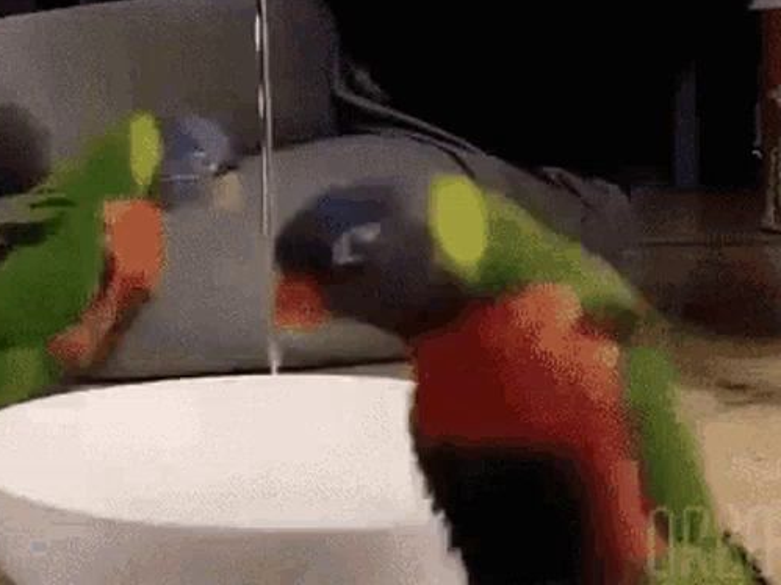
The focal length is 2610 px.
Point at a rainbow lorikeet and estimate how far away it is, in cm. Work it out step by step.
Position in the image: (517, 384)
Opposite edges: (343, 191), (695, 581)
Apparent size = √((695 - 343)² + (581 - 191)²) = 525 px
Physical size ≈ 20.1 cm
Depth = focal length × physical size / apparent size = 2610 × 20.1 / 525 = 99.9 cm
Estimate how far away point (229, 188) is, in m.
1.165
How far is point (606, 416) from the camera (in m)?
0.990
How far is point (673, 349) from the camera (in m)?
1.095
